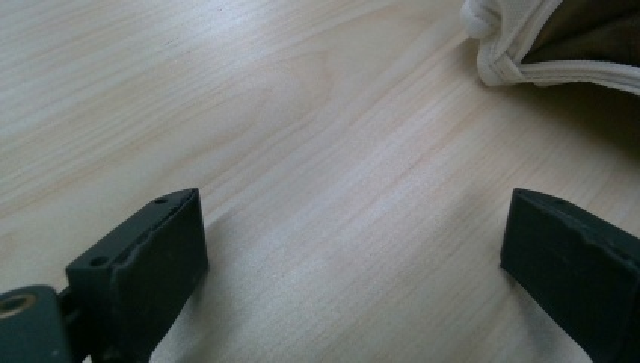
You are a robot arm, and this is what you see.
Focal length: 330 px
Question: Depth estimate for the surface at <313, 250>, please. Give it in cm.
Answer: The depth of the surface at <313, 250> is 10.3 centimeters.

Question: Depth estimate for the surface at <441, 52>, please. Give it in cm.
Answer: The depth of the surface at <441, 52> is 14.3 centimeters.

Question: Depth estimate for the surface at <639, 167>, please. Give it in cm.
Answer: The depth of the surface at <639, 167> is 11.7 centimeters.

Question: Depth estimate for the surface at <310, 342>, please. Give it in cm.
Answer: The depth of the surface at <310, 342> is 9.1 centimeters.

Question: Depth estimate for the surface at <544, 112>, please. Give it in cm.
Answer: The depth of the surface at <544, 112> is 12.8 centimeters.

